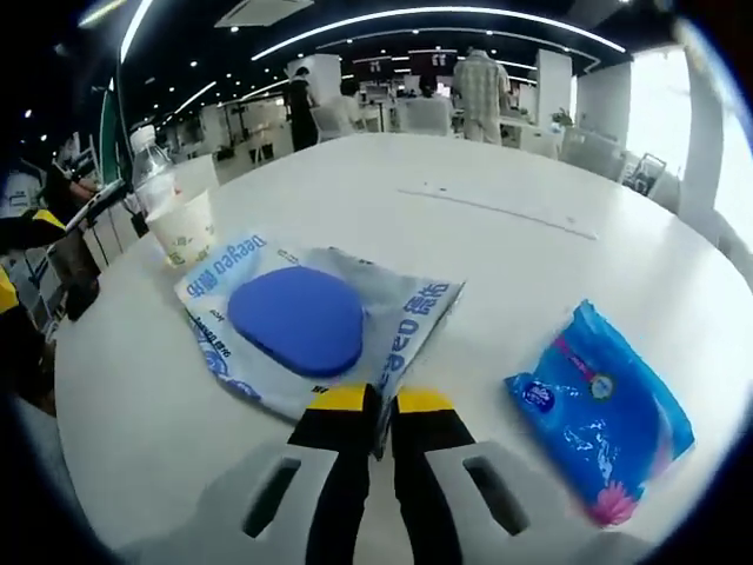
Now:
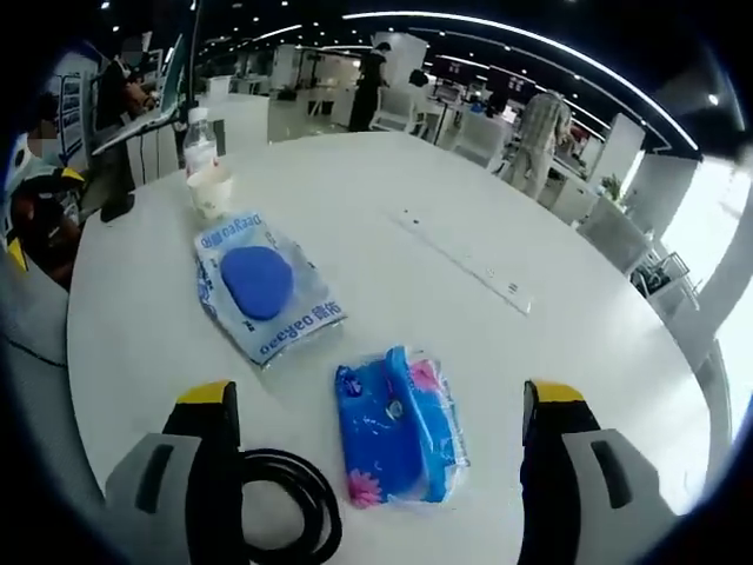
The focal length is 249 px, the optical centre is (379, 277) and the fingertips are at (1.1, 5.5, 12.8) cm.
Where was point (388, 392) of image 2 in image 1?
[582, 373]
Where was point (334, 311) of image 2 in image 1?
[440, 291]
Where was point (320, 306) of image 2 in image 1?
[414, 298]
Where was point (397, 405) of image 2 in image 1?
[600, 382]
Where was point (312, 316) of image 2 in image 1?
[411, 316]
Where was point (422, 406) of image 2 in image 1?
[634, 358]
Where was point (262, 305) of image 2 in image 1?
[330, 349]
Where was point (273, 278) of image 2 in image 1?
[323, 302]
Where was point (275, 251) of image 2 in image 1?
[304, 266]
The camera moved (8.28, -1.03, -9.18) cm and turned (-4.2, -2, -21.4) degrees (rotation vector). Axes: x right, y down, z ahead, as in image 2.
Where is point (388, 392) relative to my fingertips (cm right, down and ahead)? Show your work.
Match in image 1: (582, 373)
Lens distortion: too large to triangulate
Estimated depth: about 18.8 cm
Right of the camera: about 0.7 cm
Down from the camera: about 9.4 cm
From the fingertips = (right, down, depth) - fingertips = (0.7, 9.4, 18.8) - (1.1, 5.5, 12.8) = (-0.4, 3.9, 6.0) cm
Between the fingers? no
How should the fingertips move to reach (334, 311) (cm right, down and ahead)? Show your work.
Match in image 1: (440, 291)
Lens distortion: small
With the camera's turn undone = (440, 291) rotated by (4.2, 2, 21.4) degrees = (443, 296)
Disparity in x = 443 - 334 = 109 px
Pixels from centre = 443 - 379 = 64 px
Depth = (focal length * move right - pixels from centre * move ahead) / disparity = (249 * 8.28 - 64 * (-9.18)) / 109 = (2061.72 - (-587.52)) / 109 = 2649.24 / 109 = 24.3 cm
Right of the camera = (x - centre x) * depth / focal length = (334 - 379) * 24.3 / 249 = -4.4 cm
Down from the camera = (y - centre y) * depth / focal length = (311 - 277) * 24.3 / 249 = 3.3 cm
From the fingertips = (right, down, depth) - fingertips = (-4.4, 3.3, 24.3) - (1.1, 5.5, 12.8) = (-5.5, -2.2, 11.5) cm
Between the fingers? no
